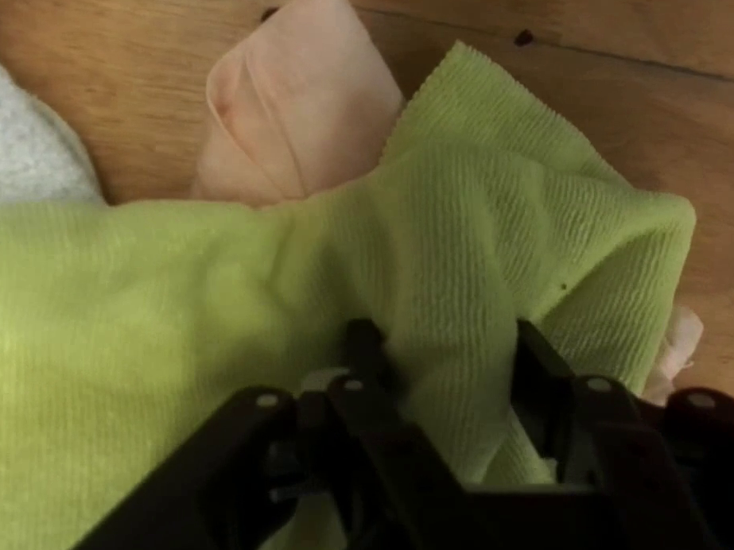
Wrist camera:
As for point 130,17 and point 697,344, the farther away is point 697,344.
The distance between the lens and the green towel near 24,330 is 0.15 m.
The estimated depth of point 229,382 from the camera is 0.16 m.
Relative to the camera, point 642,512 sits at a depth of 0.08 m.
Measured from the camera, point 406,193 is 0.15 m away.
